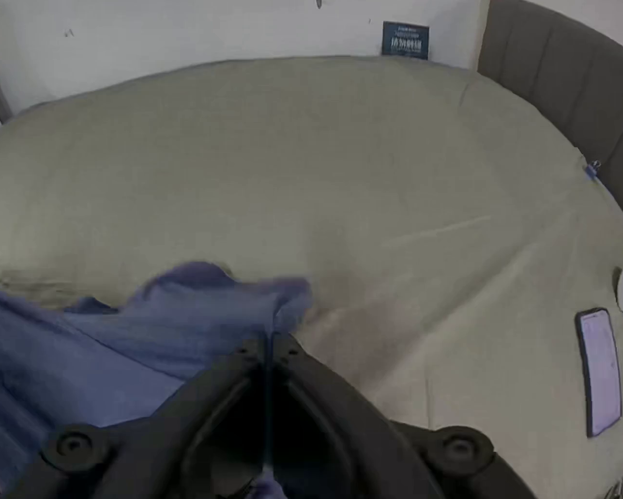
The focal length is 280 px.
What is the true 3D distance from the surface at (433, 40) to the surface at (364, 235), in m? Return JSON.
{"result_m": 0.914}

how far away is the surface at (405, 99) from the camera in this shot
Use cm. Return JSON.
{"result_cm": 52.7}

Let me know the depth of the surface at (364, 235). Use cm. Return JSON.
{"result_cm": 31.4}

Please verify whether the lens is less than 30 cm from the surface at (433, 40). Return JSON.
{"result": false}

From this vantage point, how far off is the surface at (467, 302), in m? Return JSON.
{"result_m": 0.266}

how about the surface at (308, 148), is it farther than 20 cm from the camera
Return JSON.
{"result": true}

